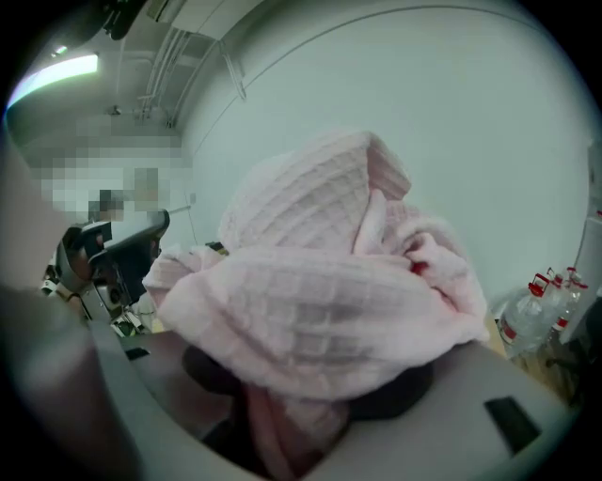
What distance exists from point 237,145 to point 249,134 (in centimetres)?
19.3

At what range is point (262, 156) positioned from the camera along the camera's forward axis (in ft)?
3.371

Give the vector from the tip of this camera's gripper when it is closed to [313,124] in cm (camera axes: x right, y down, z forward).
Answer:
(7.7, -79.3, 63.8)

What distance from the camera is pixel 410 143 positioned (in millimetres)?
538

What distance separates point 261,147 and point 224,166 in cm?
60.4

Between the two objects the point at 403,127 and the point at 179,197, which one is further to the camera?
the point at 179,197

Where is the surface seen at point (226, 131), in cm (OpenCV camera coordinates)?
(-76.8, -111.7, 111.5)

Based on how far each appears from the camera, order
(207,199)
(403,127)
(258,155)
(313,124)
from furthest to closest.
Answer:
(207,199)
(258,155)
(313,124)
(403,127)

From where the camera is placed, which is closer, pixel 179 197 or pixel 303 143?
pixel 303 143

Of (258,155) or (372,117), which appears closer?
(372,117)

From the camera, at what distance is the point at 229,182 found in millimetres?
1364

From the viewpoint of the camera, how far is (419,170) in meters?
0.568

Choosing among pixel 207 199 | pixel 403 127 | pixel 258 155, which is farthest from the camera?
pixel 207 199

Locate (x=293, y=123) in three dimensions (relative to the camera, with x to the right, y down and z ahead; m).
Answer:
(-0.064, -0.804, 0.800)

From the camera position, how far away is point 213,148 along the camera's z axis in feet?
4.330

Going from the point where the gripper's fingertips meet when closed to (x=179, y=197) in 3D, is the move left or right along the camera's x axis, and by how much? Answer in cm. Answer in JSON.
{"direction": "left", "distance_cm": 201.5}

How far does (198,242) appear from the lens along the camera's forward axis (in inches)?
83.05

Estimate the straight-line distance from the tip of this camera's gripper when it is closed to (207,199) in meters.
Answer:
2.253

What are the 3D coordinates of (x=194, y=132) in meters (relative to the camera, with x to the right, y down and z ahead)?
(-1.536, -1.548, 1.425)

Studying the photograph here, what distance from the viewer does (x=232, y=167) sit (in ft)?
4.120

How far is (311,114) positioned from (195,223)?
2.365 metres

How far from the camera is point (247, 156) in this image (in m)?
1.105

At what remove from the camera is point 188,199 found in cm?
196.5

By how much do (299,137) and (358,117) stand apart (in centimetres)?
39.5

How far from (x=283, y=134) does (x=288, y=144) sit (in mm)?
85

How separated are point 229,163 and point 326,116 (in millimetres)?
1075
